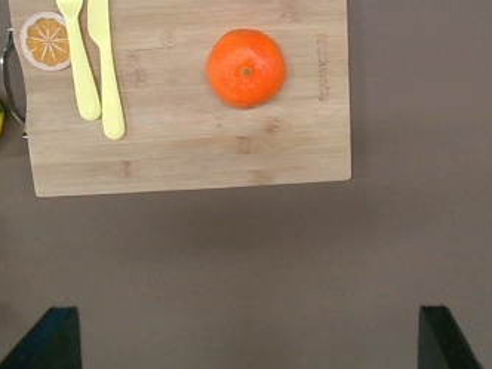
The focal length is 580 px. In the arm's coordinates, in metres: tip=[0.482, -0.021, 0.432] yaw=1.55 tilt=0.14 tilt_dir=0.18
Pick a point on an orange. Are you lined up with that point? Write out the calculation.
Orange: at (245, 61)
Where the gripper would land: (264, 81)
Gap right in the image: about -0.017 m
Gap up in the image: about 0.018 m
Image right, in the arm's axes = (cos(yaw), sin(yaw)) = (cos(1.55), sin(1.55)) = (0.021, 1.000)
Image up, in the arm's axes = (-sin(yaw), cos(yaw)) = (-1.000, 0.021)
Move = gap right * image right + gap up * image up = -0.017 * (0.021, 1.000) + 0.018 * (-1.000, 0.021) = (-0.018, -0.017) m
Target = tip + move = (0.482, -0.021) + (-0.018, -0.017) = (0.464, -0.038) m
Length of the move = sqrt((-0.018)^2 + (-0.017)^2) = 0.025 m
Lined up (within 0.02 m)? 0.025 >= 0.02, so no
